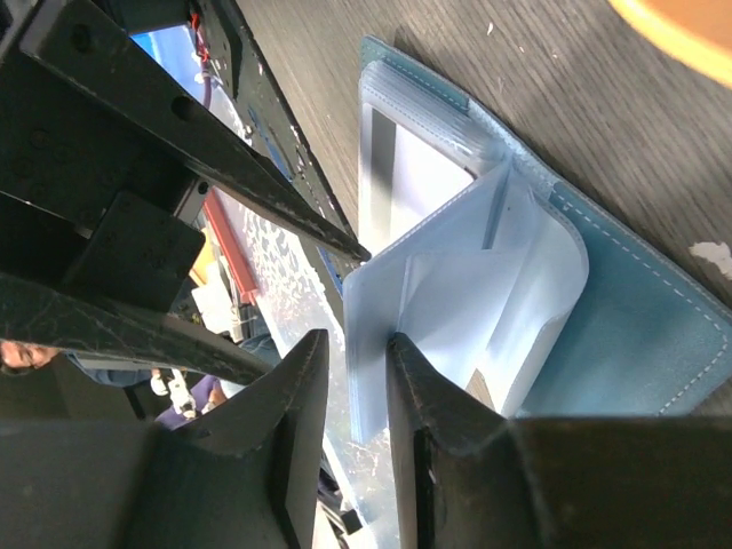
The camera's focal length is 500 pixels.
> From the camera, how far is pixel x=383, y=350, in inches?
Roughly 5.3 in from the viewpoint.
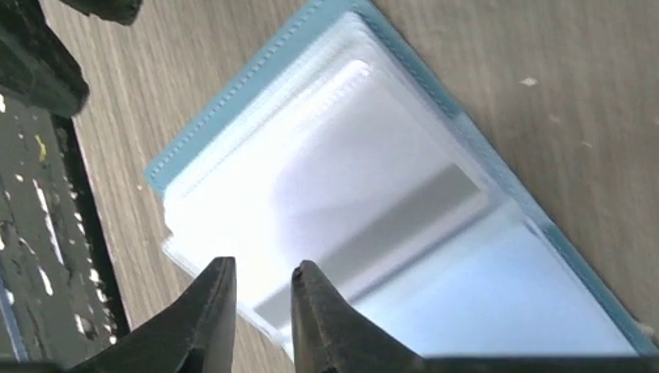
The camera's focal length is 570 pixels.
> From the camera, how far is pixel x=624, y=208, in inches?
Roughly 6.9 in from the viewpoint.
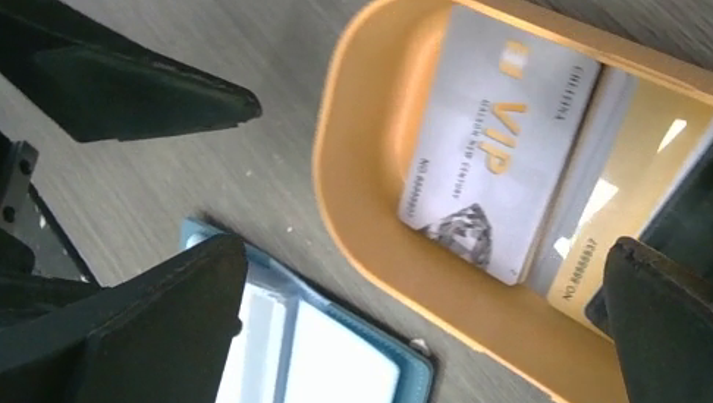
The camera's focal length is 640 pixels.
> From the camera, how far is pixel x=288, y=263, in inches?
Roughly 12.3 in from the viewpoint.
